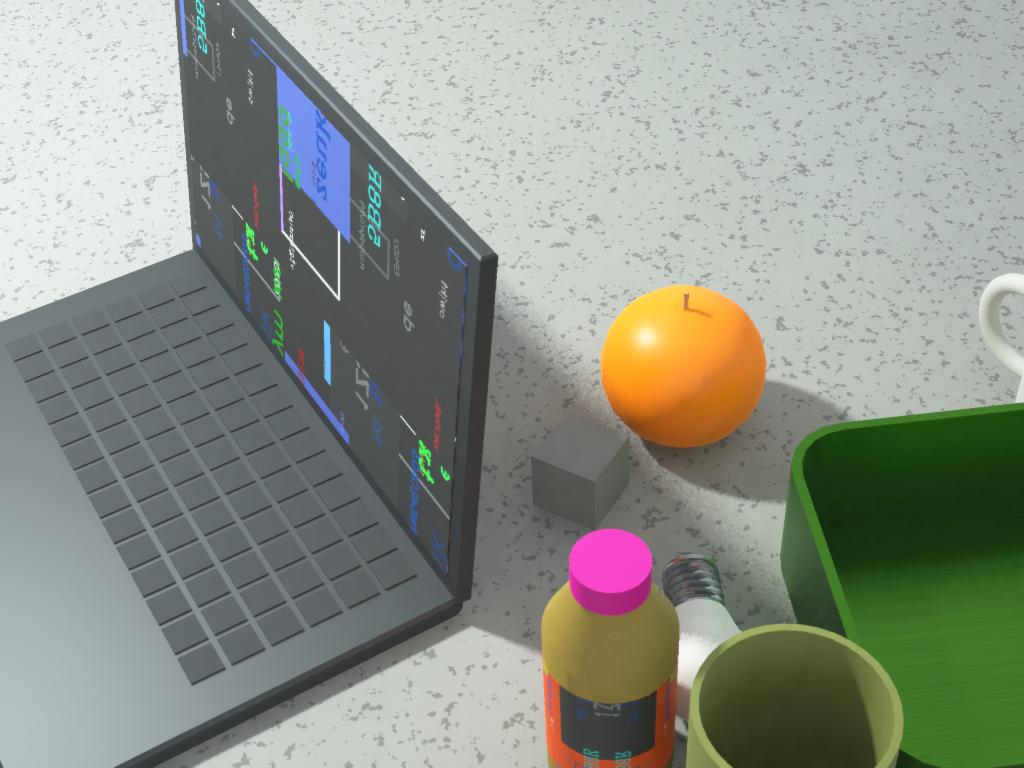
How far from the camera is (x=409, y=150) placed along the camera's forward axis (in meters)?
0.967

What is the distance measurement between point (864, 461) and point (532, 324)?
21.7 centimetres

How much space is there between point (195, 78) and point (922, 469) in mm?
414

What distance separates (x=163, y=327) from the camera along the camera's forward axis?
32.84 inches

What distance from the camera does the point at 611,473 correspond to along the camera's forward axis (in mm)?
725

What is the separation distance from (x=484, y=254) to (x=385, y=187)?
2.91 inches

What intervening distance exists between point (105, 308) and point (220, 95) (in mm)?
153

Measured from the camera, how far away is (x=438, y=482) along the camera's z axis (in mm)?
666

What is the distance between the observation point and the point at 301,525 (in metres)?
0.726

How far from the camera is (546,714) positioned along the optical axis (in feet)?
2.005

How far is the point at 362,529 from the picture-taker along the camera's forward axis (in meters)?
0.722

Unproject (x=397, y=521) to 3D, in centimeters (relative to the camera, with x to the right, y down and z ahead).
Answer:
(-5.4, 6.5, 72.5)

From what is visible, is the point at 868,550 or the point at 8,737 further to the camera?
the point at 868,550

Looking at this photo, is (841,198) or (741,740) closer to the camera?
(741,740)

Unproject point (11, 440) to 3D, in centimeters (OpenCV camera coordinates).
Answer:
(-25.4, 2.9, 77.6)

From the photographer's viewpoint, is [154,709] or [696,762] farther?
[154,709]

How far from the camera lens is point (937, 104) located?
38.54 inches
